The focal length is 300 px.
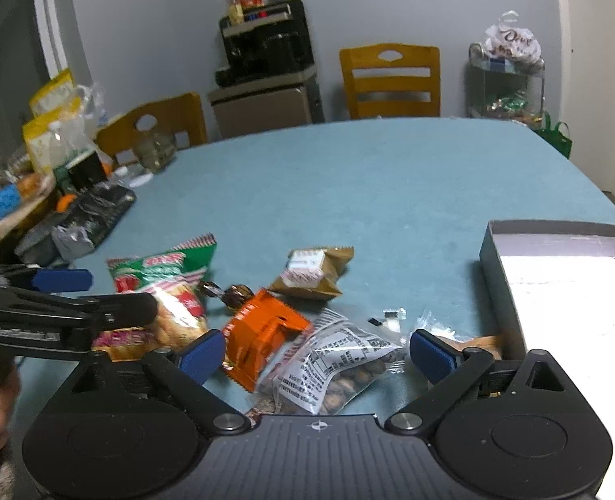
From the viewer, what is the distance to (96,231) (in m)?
0.403

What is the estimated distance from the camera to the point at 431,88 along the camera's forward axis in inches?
41.31

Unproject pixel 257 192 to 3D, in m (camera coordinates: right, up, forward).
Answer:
(-0.069, 0.079, 0.407)

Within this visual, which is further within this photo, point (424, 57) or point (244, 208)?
point (424, 57)

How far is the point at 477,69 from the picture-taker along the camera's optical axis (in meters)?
1.020

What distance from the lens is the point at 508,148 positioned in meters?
0.399

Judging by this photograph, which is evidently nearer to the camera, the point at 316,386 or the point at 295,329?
the point at 316,386

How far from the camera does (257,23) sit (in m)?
1.014

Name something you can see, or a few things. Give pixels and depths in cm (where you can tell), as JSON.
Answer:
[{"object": "open grey box", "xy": [555, 266], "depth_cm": 19.9}, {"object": "brown packet", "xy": [312, 273], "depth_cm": 23.2}, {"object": "clear nut packet", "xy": [345, 371]}, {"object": "orange packet", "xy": [264, 335], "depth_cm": 20.7}]

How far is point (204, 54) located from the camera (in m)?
1.262

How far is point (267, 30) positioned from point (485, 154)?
1.155 meters

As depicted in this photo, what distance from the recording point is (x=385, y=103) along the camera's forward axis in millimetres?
1156

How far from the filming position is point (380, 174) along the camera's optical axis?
1.260 feet

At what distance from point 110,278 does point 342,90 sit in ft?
4.380

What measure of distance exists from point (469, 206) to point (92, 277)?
15.35 inches

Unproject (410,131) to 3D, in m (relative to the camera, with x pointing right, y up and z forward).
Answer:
(0.187, 0.220, 0.500)

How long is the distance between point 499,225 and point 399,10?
1.335 meters

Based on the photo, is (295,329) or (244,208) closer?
(295,329)
